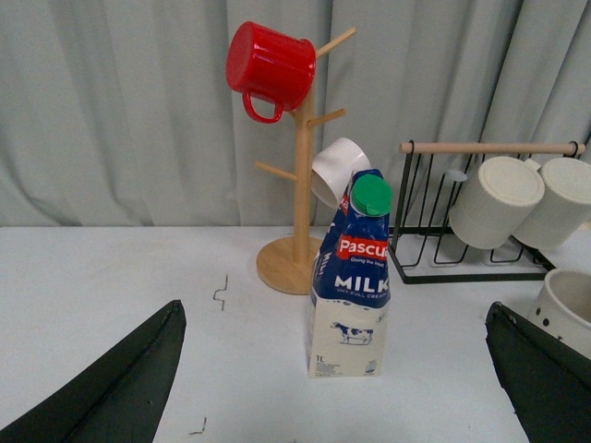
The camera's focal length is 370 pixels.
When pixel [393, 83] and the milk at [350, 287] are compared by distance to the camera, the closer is the milk at [350, 287].
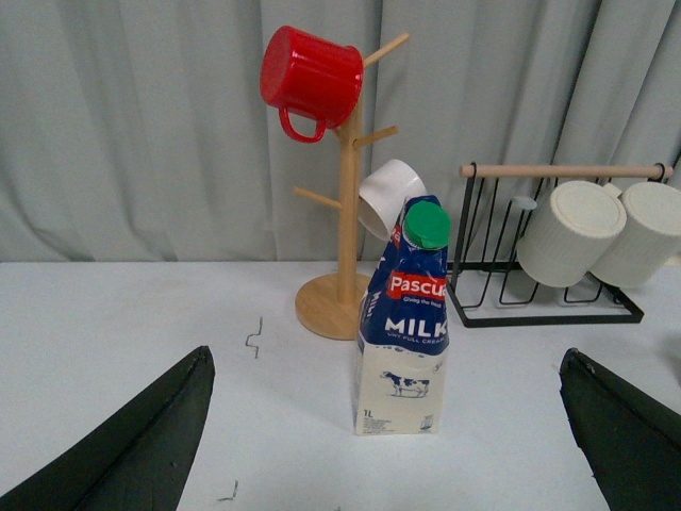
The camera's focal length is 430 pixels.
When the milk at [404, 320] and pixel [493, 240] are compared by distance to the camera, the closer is the milk at [404, 320].
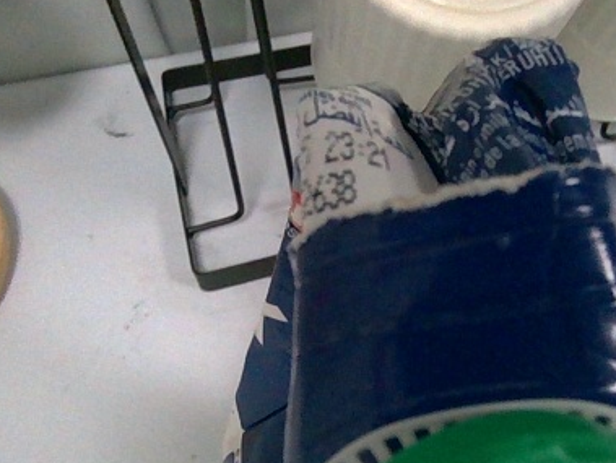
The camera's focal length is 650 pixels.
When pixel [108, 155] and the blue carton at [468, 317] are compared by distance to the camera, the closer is the blue carton at [468, 317].
